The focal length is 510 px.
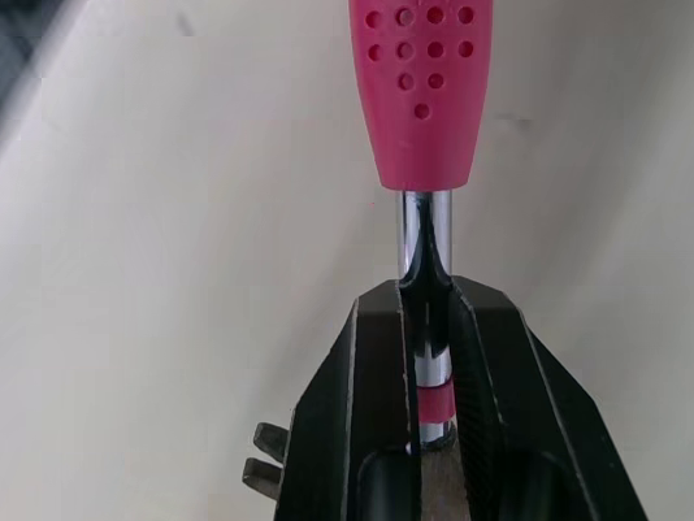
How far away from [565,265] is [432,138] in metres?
0.065

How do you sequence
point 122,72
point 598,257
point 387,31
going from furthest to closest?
1. point 598,257
2. point 122,72
3. point 387,31

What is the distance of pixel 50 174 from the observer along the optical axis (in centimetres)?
11.0

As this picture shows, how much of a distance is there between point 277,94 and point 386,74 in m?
0.037

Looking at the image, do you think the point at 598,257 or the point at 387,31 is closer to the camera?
the point at 387,31

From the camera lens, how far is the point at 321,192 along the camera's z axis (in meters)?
0.114

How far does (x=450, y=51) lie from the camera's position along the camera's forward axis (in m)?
0.078

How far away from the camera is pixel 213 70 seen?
109mm

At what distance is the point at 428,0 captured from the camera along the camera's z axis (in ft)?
0.246

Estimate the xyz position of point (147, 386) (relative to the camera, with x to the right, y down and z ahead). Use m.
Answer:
(-0.047, 0.030, 0.122)

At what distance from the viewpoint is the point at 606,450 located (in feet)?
0.191

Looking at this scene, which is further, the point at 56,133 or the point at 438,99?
the point at 56,133

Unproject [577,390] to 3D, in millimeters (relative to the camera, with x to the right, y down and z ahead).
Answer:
(30, 17, 64)

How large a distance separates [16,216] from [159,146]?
0.033 meters

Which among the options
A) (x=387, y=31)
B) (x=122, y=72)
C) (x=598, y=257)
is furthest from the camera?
(x=598, y=257)

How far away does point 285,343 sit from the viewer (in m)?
0.123

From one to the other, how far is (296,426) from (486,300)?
36 mm

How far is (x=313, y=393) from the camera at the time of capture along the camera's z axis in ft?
0.218

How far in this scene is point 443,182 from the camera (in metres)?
0.086

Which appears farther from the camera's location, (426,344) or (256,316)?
(256,316)

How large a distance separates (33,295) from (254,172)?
0.184 ft

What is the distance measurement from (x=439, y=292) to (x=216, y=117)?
0.199 feet

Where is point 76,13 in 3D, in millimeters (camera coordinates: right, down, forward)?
(-54, -49, 104)
